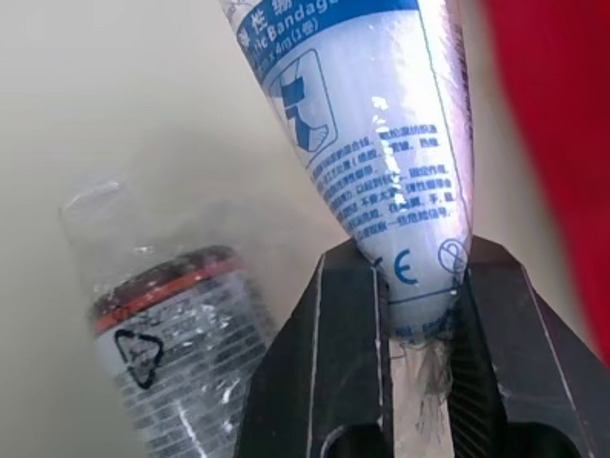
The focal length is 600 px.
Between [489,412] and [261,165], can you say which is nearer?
[489,412]

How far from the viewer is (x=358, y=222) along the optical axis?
0.077 metres

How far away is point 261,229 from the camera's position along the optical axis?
0.122 metres

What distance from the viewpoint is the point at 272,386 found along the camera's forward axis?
63 millimetres

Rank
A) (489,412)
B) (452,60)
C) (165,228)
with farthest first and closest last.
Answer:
(165,228), (452,60), (489,412)

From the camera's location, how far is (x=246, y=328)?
0.108 m

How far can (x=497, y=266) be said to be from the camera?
0.252ft

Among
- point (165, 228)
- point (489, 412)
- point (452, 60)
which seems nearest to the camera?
point (489, 412)

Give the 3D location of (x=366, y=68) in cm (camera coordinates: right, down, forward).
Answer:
(0.8, -2.1, 7.6)

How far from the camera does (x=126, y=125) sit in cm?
12.4

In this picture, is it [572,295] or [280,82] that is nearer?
[280,82]

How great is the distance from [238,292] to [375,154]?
46 mm

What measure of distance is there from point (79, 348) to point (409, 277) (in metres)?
0.071

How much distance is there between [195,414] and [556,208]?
0.304 ft

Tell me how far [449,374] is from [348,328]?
0.019 meters

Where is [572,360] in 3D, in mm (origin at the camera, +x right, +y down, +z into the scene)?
(29, 14, 62)

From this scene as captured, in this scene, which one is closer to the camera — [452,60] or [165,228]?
[452,60]

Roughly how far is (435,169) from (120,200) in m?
0.070

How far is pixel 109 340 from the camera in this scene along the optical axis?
0.349 ft

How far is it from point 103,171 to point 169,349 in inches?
1.60

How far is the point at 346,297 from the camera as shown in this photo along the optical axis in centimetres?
7.2

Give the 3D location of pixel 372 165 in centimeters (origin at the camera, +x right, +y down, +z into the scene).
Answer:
(0.9, -0.8, 7.5)

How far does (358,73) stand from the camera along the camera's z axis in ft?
0.249
